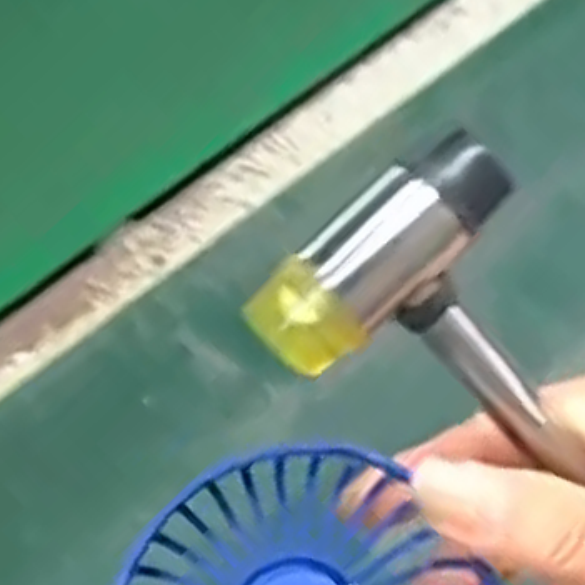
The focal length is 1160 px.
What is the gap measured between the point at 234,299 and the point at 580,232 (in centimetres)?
13.8

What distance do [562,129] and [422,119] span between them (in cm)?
5.7

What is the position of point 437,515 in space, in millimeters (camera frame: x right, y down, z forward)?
(30, 47, 241)

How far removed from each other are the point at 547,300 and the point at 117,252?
17.0 centimetres

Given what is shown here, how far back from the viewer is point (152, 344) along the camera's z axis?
44.0 cm

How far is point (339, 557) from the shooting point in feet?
0.945

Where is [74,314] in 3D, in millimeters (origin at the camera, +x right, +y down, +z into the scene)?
(-83, 9, 450)

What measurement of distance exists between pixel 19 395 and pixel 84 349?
2.9cm

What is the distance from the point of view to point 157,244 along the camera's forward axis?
18.23 inches

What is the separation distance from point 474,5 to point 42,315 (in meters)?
0.233

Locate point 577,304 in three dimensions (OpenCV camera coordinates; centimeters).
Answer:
(10.9, 0.5, 43.9)

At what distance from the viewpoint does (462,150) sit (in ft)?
0.769

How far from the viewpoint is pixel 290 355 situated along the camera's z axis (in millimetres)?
239

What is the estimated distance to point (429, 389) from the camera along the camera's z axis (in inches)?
17.33

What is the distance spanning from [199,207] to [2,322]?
8.9 cm

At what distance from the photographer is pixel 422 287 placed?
0.248 meters

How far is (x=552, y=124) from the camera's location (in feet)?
1.543

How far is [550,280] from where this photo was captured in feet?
1.459
